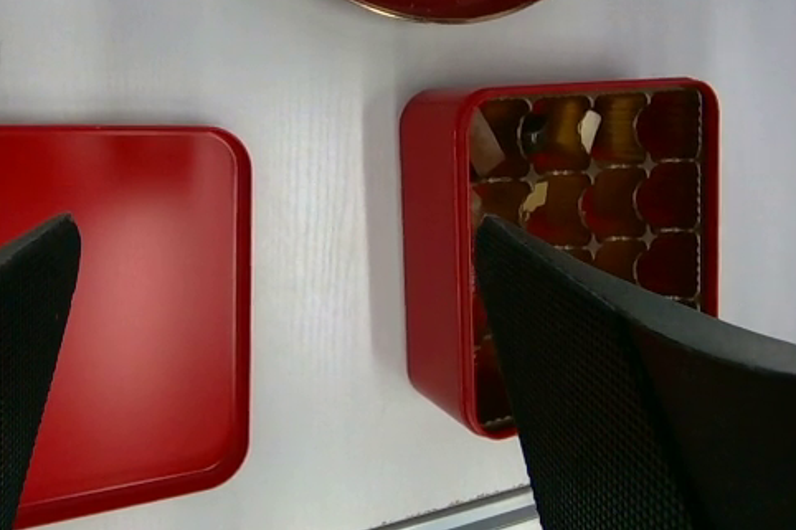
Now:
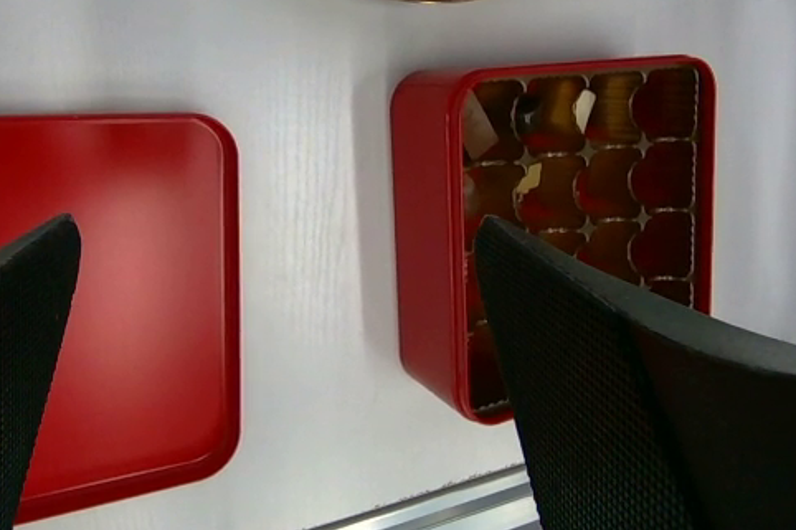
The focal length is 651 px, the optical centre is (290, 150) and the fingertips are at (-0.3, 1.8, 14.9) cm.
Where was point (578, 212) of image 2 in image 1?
[584, 230]
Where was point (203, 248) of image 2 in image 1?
[216, 258]
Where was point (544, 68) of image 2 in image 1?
[549, 88]
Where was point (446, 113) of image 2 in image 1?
[454, 129]
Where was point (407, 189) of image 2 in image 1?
[415, 204]
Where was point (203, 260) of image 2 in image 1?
[215, 270]
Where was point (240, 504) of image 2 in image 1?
[249, 514]
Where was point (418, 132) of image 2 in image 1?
[426, 149]
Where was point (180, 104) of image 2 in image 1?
[196, 118]
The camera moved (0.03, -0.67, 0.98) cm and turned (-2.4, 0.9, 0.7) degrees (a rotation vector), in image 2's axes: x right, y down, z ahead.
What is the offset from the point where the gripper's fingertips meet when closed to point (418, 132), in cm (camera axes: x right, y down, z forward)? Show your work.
In image 1: (426, 149)
Lens distortion: small
With the camera's turn undone = (426, 149) rotated by (2.4, -0.9, -0.7) degrees = (415, 120)
Disparity in y = 120 - 132 = -12 px
Pixels from centre = 120 - 150 = -30 px
Depth = (focal length × move down - pixels from centre × move ahead) / disparity = (651 × (-0.67) - (-30) × 0.98) / (-12) = (-436.17 - (-29.4)) / (-12) = -406.77 / (-12) = 33.9 cm
Right of the camera = (x - centre x) × depth / focal length = (418 - 290) × 33.9 / 651 = 6.7 cm
Down from the camera = (y - centre y) × depth / focal length = (132 - 150) × 33.9 / 651 = -0.9 cm
Offset = (right, down, depth) - fingertips = (6.7, -0.9, 33.9) - (-0.3, 1.8, 14.9) = (7.0, -2.7, 19.0) cm
Between the fingers? no
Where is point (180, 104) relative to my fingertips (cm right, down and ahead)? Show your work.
In image 1: (196, 118)
Lens distortion: small
With the camera's turn undone = (196, 118) rotated by (2.4, -0.9, -0.7) degrees = (185, 92)
Disparity in y = 92 - 104 = -12 px
Pixels from centre = 92 - 150 = -58 px
Depth = (focal length × move down - pixels from centre × move ahead) / disparity = (651 × (-0.67) - (-58) × 0.98) / (-12) = (-436.17 - (-56.84)) / (-12) = -379.33 / (-12) = 31.6 cm
Right of the camera = (x - centre x) × depth / focal length = (180 - 290) × 31.6 / 651 = -5.3 cm
Down from the camera = (y - centre y) × depth / focal length = (104 - 150) × 31.6 / 651 = -2.2 cm
Offset = (right, down, depth) - fingertips = (-5.3, -2.2, 31.6) - (-0.3, 1.8, 14.9) = (-5.0, -4.0, 16.7) cm
Between the fingers? no
